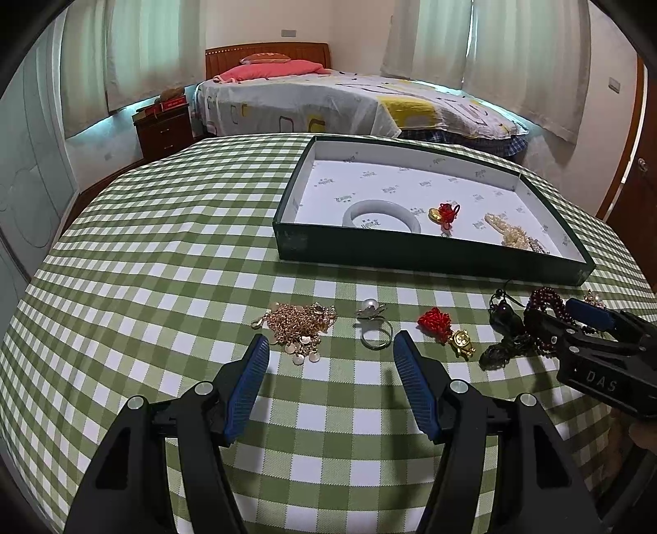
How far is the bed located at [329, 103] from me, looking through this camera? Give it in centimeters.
Approximately 57.7 cm
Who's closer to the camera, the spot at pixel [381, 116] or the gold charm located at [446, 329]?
The gold charm located at [446, 329]
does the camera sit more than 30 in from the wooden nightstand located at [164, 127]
Yep
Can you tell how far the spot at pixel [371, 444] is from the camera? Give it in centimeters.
Approximately 10.5 cm
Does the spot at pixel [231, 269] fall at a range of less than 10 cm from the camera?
Nope
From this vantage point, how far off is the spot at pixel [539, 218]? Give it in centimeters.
Approximately 25.8 cm
